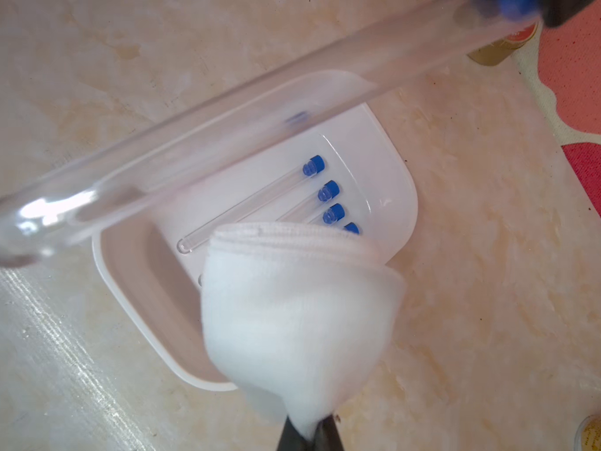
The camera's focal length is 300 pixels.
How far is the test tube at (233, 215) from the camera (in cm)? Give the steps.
Physical size ~ 16.5 cm
Opposite edges: (177, 250), (323, 160)
Size in the image = sqrt((323 - 177)**2 + (250 - 160)**2) = 172 px
Depth = focal length * physical size / size in the image = 300 * 16.5 / 172 = 28.8 cm
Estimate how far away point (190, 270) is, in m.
0.270
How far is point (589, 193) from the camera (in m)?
0.453
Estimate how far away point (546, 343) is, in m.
0.384
